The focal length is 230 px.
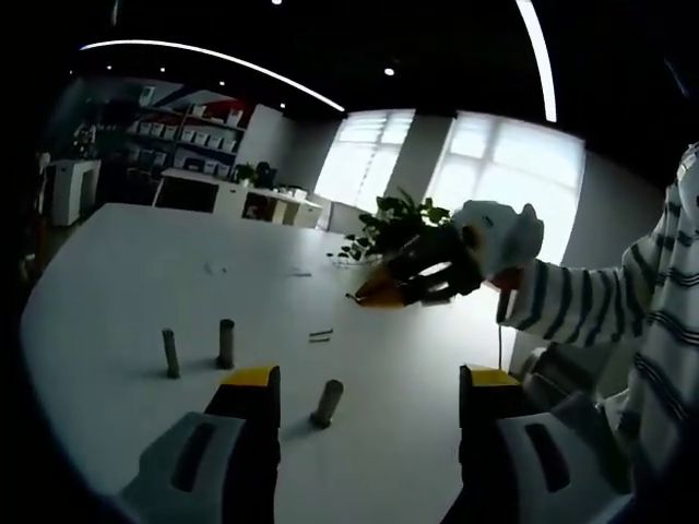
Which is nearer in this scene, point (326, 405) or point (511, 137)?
point (326, 405)

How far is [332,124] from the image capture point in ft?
13.693

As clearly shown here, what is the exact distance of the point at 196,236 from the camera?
568 millimetres

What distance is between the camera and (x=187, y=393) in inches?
6.59

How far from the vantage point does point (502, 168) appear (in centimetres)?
211.6

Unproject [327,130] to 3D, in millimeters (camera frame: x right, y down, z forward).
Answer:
(-816, -2908, 4264)

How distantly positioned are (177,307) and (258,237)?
1.802 feet

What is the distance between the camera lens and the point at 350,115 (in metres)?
3.893

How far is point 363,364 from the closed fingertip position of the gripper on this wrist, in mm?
263

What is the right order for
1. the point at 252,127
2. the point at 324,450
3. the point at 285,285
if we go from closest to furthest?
the point at 324,450
the point at 285,285
the point at 252,127

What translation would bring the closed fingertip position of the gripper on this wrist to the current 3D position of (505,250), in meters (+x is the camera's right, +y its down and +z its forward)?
(0.114, -0.073, 0.054)

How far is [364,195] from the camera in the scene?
352.0 centimetres

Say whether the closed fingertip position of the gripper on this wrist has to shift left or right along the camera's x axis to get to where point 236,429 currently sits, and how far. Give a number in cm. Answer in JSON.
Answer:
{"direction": "left", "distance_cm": 4.6}

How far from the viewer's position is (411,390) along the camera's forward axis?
0.329 metres

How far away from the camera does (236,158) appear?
13.603 ft

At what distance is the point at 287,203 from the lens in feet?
11.139

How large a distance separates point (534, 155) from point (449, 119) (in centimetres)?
122.5

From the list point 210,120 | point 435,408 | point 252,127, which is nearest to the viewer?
point 435,408

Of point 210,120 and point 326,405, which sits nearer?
point 326,405

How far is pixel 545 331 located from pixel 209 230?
90.8 cm

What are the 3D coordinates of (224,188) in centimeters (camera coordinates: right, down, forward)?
(-171.1, -95.7, 231.4)

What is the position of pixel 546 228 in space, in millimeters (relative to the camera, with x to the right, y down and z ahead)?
(1849, -393, 1810)

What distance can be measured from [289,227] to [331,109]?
14.740 feet

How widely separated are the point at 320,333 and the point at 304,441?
0.728ft

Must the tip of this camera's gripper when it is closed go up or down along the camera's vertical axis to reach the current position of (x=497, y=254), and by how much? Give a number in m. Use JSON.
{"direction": "up", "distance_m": 0.069}

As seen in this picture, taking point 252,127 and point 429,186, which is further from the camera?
point 252,127

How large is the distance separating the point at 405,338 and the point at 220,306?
38.3 centimetres
